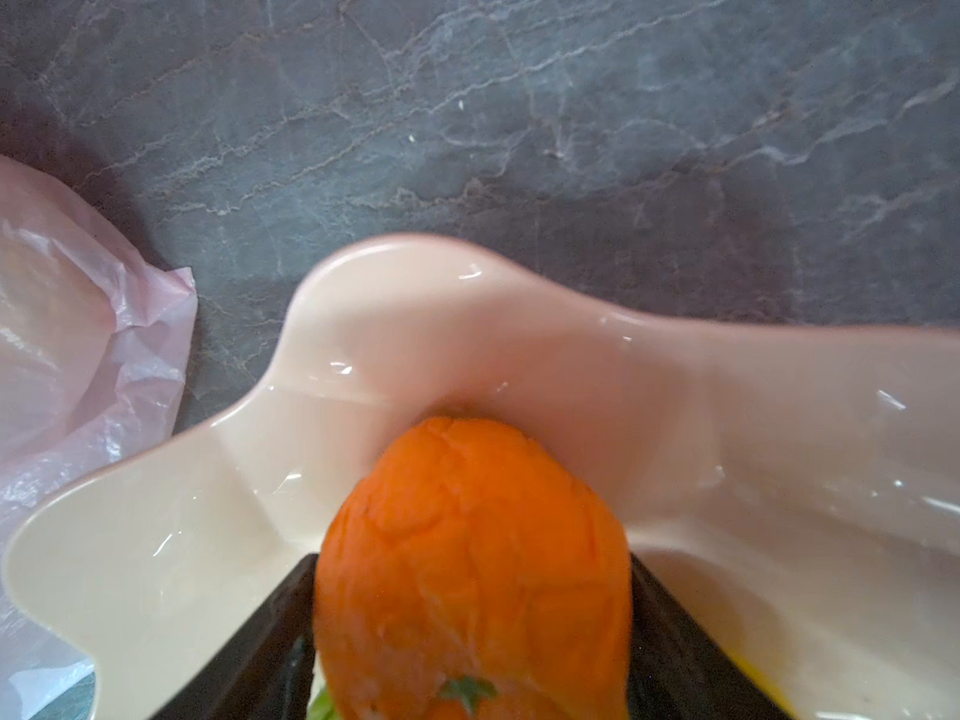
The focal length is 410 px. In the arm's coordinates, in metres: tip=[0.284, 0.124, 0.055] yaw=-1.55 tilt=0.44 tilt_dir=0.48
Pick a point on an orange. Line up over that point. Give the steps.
Orange: pixel (474, 561)
Where the gripper would land: (456, 581)
Offset right in the picture ≈ 0.008 m
Offset up in the picture ≈ 0.019 m
Picture right, in the arm's axes = (cos(yaw), sin(yaw)) = (cos(-1.55), sin(-1.55)) = (0.021, -1.000)
Picture up, in the arm's axes = (-sin(yaw), cos(yaw)) = (1.000, 0.021)
Move = offset right * picture right + offset up * picture up = 0.008 * (0.021, -1.000) + 0.019 * (1.000, 0.021) = (0.019, -0.008) m
New position = tip + move = (0.284, 0.124) + (0.019, -0.008) = (0.303, 0.116) m
Distance to move = sqrt(0.019^2 + (-0.008)^2) = 0.021 m
Lined up already (within 0.02 m)? 0.021 >= 0.02, so no
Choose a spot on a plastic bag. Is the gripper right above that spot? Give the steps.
Plastic bag: pixel (42, 331)
Where the gripper would land: (456, 581)
Offset right in the picture ≈ -0.131 m
Offset up in the picture ≈ 0.054 m
Picture right, in the arm's axes = (cos(yaw), sin(yaw)) = (cos(-1.55), sin(-1.55)) = (0.021, -1.000)
Picture up, in the arm's axes = (-sin(yaw), cos(yaw)) = (1.000, 0.021)
Move = offset right * picture right + offset up * picture up = -0.131 * (0.021, -1.000) + 0.054 * (1.000, 0.021) = (0.051, 0.132) m
New position = tip + move = (0.284, 0.124) + (0.051, 0.132) = (0.335, 0.256) m
Distance to move = sqrt(0.051^2 + 0.132^2) = 0.142 m
Lined up (within 0.02 m)? 0.142 >= 0.02, so no
